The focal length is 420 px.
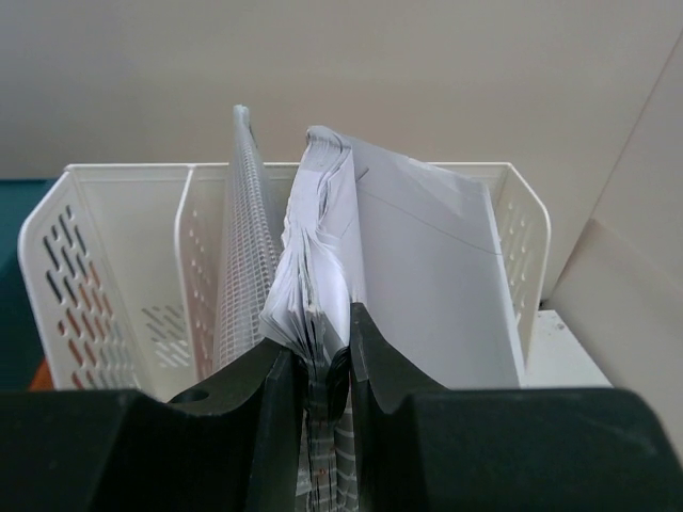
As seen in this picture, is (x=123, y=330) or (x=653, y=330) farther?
(x=653, y=330)

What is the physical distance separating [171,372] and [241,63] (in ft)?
0.983

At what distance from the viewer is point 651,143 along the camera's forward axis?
44.1 centimetres

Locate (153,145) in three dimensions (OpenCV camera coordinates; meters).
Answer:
(-0.179, -0.107, 0.394)

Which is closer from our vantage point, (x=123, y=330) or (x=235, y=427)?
(x=235, y=427)

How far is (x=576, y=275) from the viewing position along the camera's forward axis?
0.567 meters

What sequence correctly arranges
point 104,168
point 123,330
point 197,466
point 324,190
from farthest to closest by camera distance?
point 123,330, point 104,168, point 324,190, point 197,466

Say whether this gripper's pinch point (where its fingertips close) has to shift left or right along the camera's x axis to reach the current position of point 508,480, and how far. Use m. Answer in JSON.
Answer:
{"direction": "right", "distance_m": 0.017}

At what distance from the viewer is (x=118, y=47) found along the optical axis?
34.0cm

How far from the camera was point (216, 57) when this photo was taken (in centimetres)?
35.5

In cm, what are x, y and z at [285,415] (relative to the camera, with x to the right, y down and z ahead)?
(-1.1, 3.0, 8.2)

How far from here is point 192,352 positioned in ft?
0.851

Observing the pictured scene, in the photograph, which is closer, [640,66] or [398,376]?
[398,376]

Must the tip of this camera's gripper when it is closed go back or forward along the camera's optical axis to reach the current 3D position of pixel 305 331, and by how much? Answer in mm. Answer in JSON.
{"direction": "back", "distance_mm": 38}

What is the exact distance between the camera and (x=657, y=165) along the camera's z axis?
436mm

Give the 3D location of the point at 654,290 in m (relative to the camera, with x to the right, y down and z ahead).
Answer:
(0.336, 0.034, 0.450)

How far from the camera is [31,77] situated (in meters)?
0.344

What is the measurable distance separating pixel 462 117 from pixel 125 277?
1.138 ft

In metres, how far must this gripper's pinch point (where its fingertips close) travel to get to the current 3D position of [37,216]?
0.197

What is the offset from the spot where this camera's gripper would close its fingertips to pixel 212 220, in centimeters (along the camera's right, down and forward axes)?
(-9.1, -4.8, 16.1)

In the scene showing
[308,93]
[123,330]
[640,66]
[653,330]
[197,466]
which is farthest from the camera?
[653,330]

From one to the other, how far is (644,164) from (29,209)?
578mm

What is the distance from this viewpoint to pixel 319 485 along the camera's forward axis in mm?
118

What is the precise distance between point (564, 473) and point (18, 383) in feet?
1.075

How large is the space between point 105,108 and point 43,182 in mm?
85

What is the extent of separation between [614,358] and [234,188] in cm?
51.1

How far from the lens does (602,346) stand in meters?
0.526
